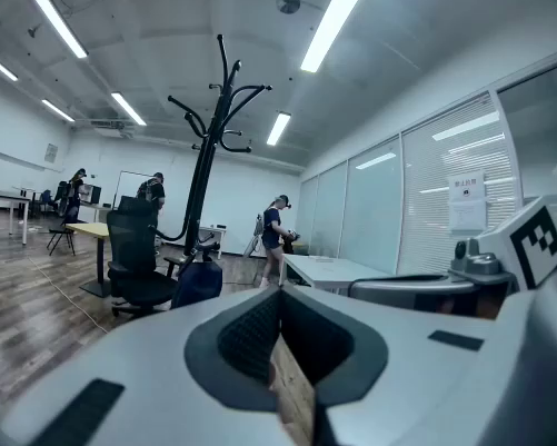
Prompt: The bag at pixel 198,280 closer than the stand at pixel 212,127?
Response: yep

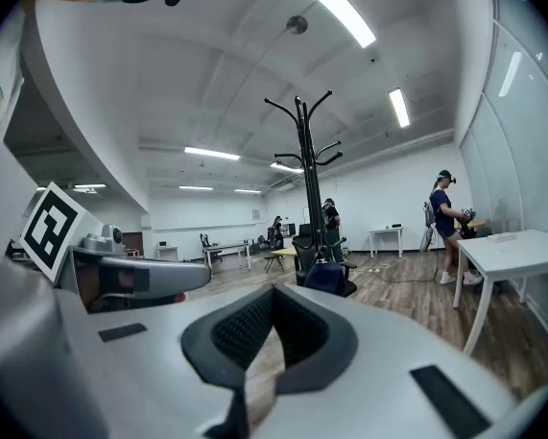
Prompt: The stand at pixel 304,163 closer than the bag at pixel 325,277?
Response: nope

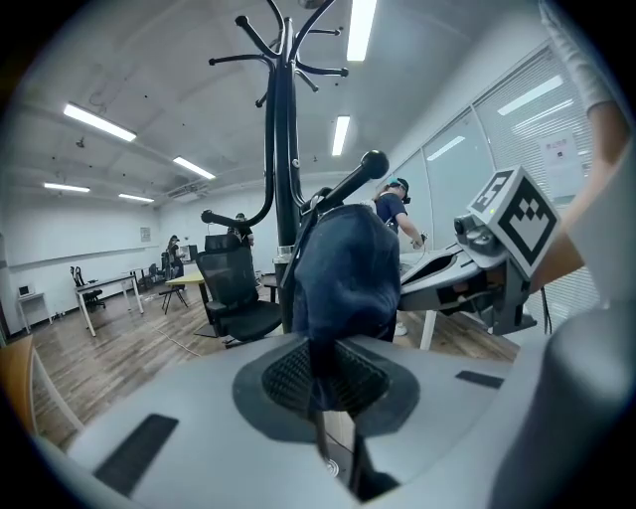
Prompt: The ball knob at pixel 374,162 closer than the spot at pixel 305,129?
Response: yep

